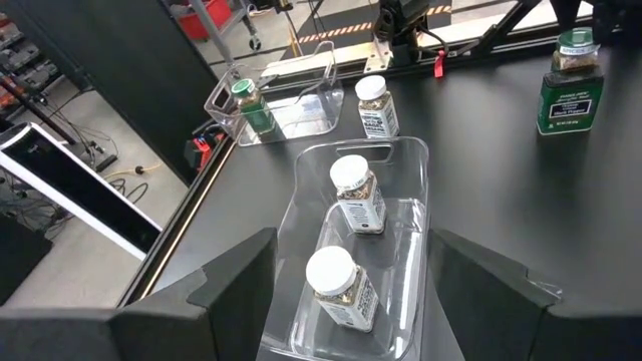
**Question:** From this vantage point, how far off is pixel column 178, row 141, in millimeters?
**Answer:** 1821 millimeters

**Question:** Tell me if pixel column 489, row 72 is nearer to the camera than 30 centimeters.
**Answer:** No

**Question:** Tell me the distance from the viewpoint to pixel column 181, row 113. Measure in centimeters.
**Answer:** 179.4 centimeters

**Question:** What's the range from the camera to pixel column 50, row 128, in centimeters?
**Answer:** 299.9 centimeters

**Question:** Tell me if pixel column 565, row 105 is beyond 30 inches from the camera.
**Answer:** No

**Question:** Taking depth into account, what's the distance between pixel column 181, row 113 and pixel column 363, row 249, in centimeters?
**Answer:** 167.5 centimeters

